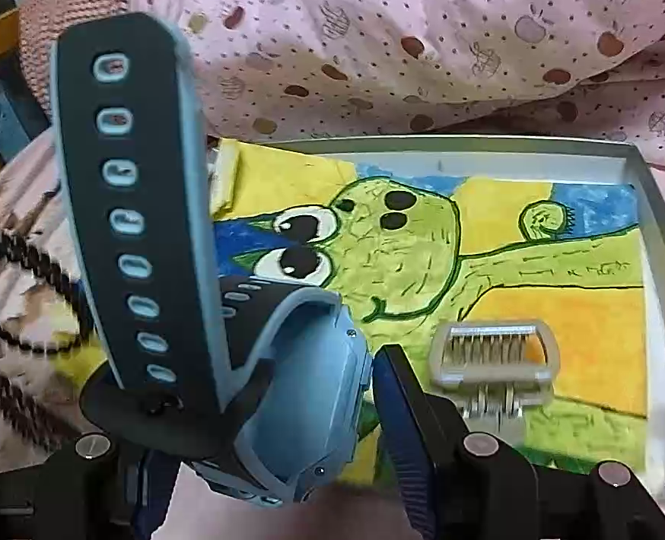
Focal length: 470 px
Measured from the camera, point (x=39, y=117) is 1441 millimeters away.
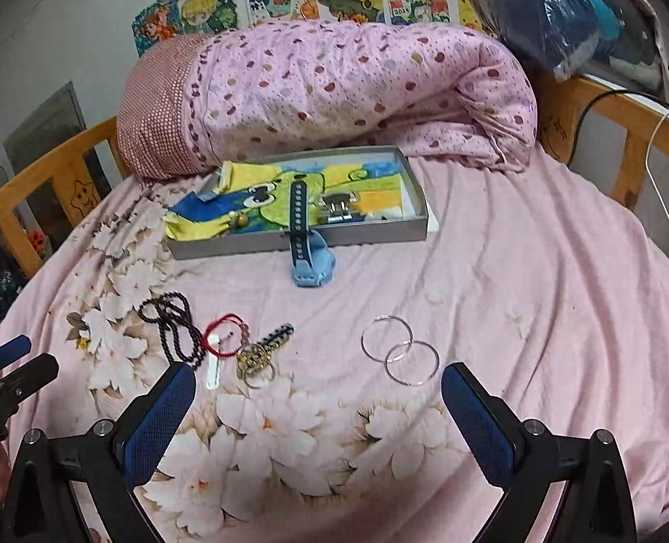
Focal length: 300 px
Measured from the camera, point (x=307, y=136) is 496 millimeters away.
